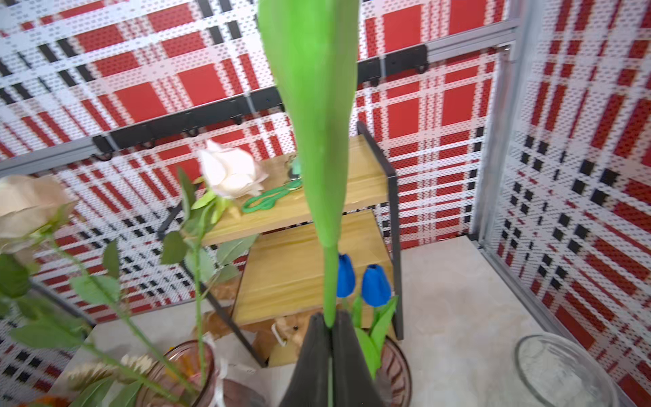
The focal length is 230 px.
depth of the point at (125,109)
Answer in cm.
41cm
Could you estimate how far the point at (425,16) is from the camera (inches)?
15in
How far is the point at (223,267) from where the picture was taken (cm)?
32cm
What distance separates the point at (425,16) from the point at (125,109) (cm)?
55cm
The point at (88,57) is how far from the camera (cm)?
37cm
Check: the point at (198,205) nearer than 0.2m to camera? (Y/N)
N
